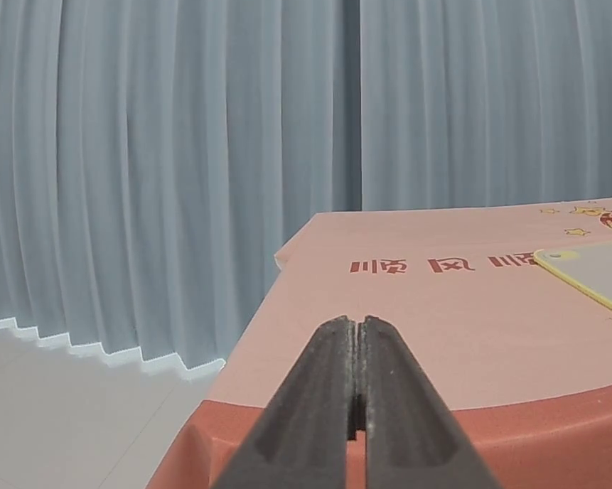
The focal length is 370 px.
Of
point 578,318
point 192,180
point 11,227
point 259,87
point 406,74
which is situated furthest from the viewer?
point 11,227

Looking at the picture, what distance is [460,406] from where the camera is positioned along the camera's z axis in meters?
0.203

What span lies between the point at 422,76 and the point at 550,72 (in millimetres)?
476

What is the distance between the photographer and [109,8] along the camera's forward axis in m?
1.156

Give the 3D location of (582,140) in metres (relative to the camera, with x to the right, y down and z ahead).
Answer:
(0.970, -0.312, 1.050)

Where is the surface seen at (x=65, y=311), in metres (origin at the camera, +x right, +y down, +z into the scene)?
(-1.052, 0.345, 1.534)

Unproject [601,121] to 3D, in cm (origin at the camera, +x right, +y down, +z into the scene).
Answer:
(106.8, -37.9, 103.3)

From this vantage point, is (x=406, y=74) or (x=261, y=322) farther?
(x=406, y=74)

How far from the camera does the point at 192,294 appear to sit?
1444 millimetres

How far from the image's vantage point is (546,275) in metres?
0.352

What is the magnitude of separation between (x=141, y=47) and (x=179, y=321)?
106.3cm

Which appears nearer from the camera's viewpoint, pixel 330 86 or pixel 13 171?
pixel 330 86

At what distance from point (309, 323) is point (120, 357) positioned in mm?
1552

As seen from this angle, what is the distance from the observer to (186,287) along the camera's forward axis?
1432 millimetres

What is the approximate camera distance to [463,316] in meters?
0.305

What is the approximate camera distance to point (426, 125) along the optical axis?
3.609 feet

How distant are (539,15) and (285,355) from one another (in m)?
1.345

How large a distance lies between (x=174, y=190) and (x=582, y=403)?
132.1 centimetres

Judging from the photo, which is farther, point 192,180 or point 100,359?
point 100,359

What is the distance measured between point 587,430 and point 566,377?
46 mm

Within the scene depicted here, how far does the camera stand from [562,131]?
1058mm

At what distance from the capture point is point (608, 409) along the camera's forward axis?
169 mm

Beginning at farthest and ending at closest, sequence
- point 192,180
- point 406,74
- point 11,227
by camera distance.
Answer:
point 11,227 → point 192,180 → point 406,74
